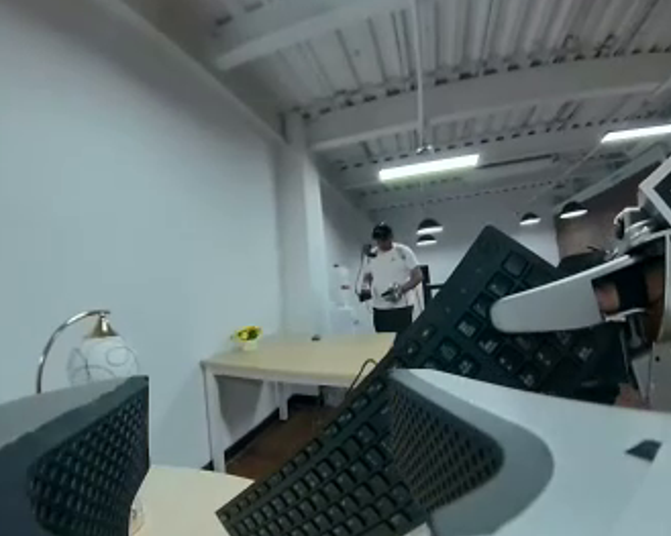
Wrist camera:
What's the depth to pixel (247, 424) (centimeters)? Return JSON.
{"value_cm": 222.0}
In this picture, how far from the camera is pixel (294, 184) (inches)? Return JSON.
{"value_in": 115.5}
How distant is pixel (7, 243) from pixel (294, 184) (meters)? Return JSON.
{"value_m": 2.491}
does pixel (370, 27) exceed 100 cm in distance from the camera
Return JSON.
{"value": true}
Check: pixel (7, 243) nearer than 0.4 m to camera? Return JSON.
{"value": false}
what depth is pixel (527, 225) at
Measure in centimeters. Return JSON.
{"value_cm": 546.5}
